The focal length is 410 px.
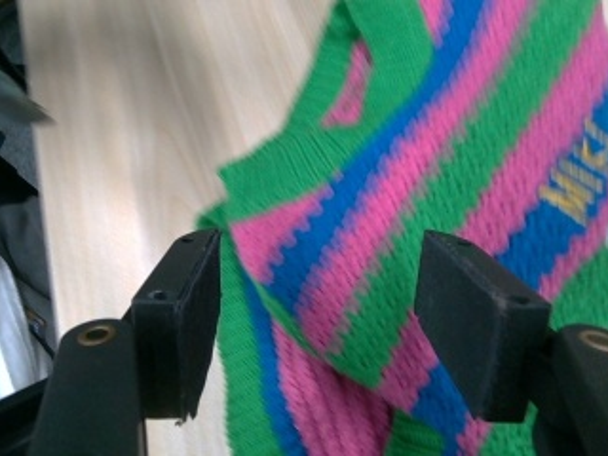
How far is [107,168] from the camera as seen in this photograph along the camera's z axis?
0.197m

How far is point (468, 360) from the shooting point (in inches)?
3.10

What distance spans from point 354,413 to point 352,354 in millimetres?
22

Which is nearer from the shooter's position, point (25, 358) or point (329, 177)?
point (329, 177)

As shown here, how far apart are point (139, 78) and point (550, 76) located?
0.605 feet

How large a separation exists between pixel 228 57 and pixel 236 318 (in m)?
0.127

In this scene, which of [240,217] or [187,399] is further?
[240,217]

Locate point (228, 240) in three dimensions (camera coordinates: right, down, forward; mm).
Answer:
(-31, 5, 165)

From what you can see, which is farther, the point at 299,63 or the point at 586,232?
the point at 299,63

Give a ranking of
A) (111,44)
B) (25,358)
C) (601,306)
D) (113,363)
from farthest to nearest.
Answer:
1. (25,358)
2. (111,44)
3. (601,306)
4. (113,363)

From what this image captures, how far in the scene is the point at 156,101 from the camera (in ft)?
0.666

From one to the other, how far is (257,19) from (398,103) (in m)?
0.094

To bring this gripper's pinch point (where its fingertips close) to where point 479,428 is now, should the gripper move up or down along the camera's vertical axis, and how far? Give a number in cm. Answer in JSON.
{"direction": "down", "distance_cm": 4.2}

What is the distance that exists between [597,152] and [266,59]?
14.0 cm

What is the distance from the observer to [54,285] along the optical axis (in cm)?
18.2

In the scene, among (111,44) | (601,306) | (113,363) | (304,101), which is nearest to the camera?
(113,363)

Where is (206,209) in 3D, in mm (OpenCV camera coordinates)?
(-43, -8, 178)

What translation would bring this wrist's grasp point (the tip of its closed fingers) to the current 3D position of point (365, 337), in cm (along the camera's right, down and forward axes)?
(1.8, 2.6, 2.0)

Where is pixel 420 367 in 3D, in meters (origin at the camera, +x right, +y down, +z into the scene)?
(0.034, 0.041, 0.122)

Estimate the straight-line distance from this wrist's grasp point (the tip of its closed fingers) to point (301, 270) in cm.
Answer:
2.8

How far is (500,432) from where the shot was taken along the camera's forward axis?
0.338ft

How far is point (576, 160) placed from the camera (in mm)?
145

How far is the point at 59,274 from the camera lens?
0.601 ft

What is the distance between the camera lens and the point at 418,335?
12.3cm

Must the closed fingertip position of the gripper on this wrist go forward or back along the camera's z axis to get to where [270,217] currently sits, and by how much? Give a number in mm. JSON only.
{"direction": "forward", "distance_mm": 37}

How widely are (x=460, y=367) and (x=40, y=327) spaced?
0.295 meters

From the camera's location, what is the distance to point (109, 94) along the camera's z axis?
21.1 centimetres
